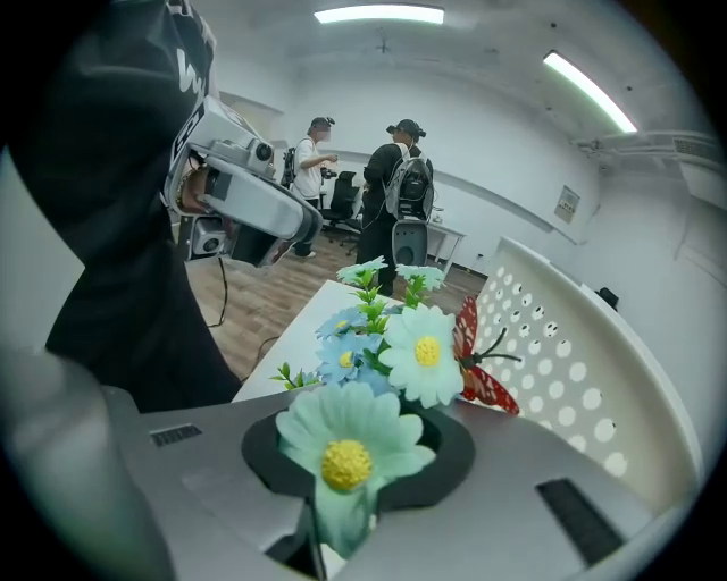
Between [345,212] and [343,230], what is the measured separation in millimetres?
446

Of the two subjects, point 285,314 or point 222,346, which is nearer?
point 222,346

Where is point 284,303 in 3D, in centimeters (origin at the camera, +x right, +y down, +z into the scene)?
(-69.8, 7.5, 143.5)

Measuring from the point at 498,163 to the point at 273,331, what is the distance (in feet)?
11.820

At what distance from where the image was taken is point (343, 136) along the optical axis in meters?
2.254

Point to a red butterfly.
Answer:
(465, 330)

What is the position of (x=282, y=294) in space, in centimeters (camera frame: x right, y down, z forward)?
(-76.3, -0.6, 151.9)

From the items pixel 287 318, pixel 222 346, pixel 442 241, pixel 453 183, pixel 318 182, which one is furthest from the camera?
pixel 442 241

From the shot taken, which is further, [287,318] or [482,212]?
[482,212]

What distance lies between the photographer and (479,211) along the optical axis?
2.338 metres

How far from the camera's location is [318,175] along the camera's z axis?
1.632 metres

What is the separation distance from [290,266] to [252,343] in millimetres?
1096

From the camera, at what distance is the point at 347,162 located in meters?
2.530

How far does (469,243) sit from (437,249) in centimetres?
57.7

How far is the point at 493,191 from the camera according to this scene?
206.9 cm

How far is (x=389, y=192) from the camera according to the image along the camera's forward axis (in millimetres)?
1136

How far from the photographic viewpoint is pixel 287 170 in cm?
154.5

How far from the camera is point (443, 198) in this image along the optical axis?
241.5cm
